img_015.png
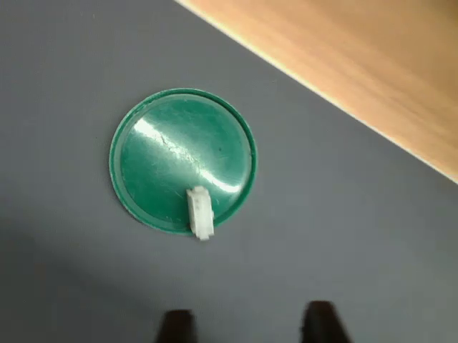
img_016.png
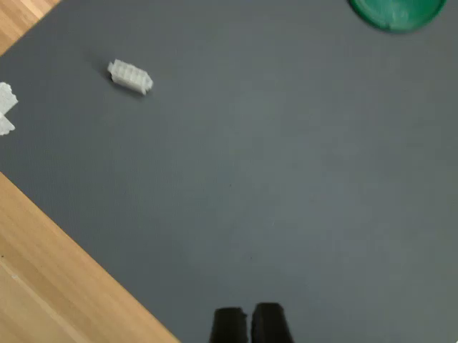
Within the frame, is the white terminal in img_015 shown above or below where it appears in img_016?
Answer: Below.
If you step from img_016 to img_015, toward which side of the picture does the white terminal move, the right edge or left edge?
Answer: Right edge.
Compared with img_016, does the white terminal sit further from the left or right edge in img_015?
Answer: Left.
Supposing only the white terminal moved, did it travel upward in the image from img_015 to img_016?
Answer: Yes.
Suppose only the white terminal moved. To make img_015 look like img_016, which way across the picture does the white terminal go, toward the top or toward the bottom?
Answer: Toward the top.
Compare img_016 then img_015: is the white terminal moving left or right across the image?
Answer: Right.
